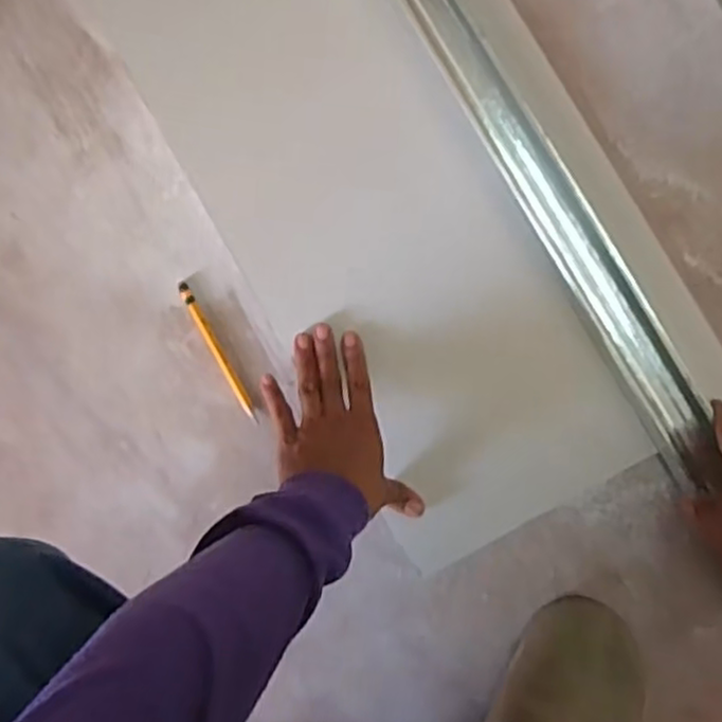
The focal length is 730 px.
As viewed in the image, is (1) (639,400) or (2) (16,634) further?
(1) (639,400)

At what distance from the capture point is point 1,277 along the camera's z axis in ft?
2.19

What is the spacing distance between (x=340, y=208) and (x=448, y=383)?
18.1 centimetres

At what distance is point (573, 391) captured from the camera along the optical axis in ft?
2.08

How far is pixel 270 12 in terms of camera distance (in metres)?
0.64

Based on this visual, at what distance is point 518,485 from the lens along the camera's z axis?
2.109 ft

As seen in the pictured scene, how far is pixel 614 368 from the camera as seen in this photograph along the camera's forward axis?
2.064ft

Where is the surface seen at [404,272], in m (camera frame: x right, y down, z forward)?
(0.037, -0.078, 0.644)

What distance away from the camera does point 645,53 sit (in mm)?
635

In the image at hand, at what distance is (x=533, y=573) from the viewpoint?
64.8cm

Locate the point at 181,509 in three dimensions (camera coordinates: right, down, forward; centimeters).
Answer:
(-16.6, 13.6, 66.8)

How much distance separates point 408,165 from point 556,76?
14.5 cm

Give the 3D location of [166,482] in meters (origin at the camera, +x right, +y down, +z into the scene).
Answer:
(-0.179, 0.111, 0.667)

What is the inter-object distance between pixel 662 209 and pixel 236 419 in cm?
41.1

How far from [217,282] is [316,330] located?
10.3 cm

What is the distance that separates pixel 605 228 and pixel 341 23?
287 mm

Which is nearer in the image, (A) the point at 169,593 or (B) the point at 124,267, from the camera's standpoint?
(A) the point at 169,593

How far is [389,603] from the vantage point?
2.137ft

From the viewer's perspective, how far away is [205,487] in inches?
26.00

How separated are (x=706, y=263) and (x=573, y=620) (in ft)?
1.05

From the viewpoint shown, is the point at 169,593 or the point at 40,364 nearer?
the point at 169,593
